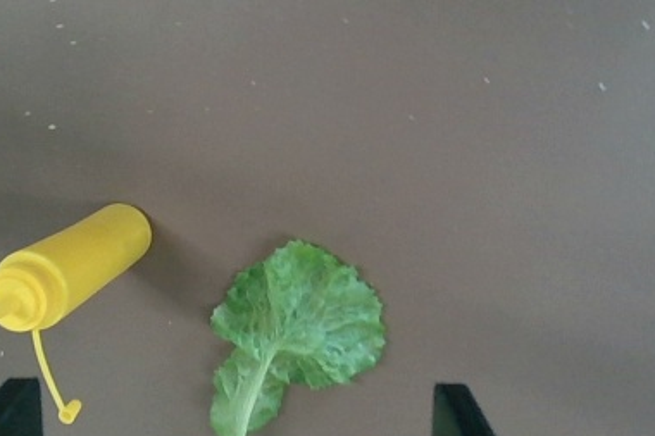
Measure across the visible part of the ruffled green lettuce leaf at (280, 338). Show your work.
Physical size ≈ 13.9 cm
Endpoints: (213, 390), (360, 278)
Size in pixels = √((360 − 213)² + (390 − 278)²) = 185 px
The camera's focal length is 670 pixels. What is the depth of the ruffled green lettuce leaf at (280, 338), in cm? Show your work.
Distance from the camera = focal length × physical size / size in pixels = 670 × 13.9 / 185 = 50.3 cm
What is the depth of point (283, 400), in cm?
51.0
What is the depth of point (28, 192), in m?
0.526
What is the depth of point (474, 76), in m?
0.443
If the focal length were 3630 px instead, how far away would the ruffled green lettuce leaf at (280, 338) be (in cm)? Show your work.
Distance from the camera = focal length × physical size / size in pixels = 3630 × 13.9 / 185 = 272.7 cm
